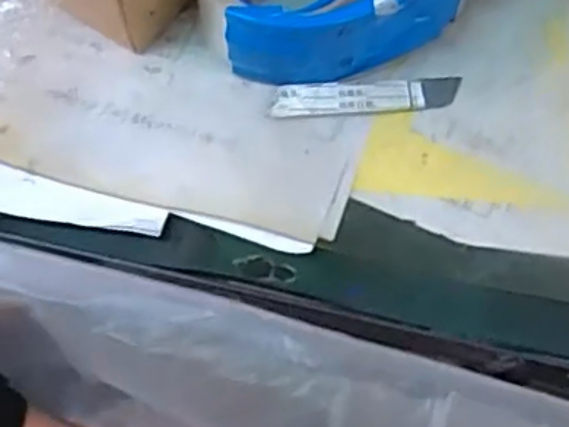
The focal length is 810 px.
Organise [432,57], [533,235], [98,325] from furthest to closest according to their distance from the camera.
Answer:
[432,57] > [533,235] > [98,325]

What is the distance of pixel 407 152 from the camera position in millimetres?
430

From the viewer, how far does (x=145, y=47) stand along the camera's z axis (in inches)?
17.93

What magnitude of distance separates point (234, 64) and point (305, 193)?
80 mm

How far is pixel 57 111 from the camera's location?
0.439m

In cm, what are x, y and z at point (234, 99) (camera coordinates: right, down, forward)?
(-2.8, -6.2, 43.9)

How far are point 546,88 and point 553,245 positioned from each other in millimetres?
91

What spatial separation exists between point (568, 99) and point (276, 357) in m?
0.268

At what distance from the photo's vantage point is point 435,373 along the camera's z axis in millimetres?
240

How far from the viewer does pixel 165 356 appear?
242mm

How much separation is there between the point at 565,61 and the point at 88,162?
265 millimetres

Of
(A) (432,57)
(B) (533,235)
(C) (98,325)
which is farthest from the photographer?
(A) (432,57)

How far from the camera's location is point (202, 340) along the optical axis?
9.74 inches

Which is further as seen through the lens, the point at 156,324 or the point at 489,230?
the point at 489,230

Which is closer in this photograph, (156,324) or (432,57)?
(156,324)

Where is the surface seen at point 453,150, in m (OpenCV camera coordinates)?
(0.089, -0.034, 0.431)

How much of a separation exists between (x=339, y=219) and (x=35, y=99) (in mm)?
179

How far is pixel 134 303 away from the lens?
0.823 feet

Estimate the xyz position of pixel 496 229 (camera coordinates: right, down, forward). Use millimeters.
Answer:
(107, 8, 411)

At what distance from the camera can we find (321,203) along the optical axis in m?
0.416

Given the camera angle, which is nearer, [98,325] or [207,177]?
[98,325]

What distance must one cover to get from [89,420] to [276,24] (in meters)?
0.202

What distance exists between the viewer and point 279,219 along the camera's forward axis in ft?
1.347
